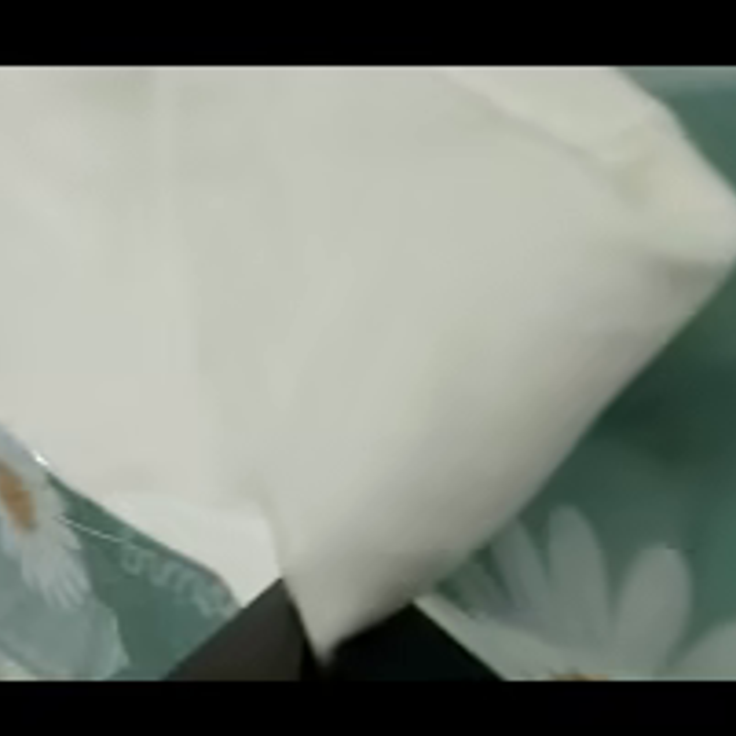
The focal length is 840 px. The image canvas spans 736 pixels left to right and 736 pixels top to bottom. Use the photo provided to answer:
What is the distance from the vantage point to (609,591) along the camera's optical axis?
0.571 feet

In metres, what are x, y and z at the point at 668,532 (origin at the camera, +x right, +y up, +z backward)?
(0.057, -0.031, -0.160)

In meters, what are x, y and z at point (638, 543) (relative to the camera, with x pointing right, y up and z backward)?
(0.053, -0.034, -0.165)

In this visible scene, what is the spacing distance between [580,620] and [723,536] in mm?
42

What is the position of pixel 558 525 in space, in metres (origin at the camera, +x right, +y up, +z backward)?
(0.040, -0.033, -0.178)

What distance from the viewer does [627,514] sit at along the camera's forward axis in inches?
6.52

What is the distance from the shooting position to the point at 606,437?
0.534 feet

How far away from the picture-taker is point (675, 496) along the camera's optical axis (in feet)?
0.52

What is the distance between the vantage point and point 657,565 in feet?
0.54

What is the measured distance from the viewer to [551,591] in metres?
0.18

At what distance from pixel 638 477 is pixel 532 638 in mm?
54

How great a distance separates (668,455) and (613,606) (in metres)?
0.04

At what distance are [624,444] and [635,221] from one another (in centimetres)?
4.3

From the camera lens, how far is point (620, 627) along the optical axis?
176 millimetres

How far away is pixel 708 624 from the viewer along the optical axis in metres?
0.16

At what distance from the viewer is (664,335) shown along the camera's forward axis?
14.7 cm

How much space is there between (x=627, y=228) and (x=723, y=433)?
3.9cm
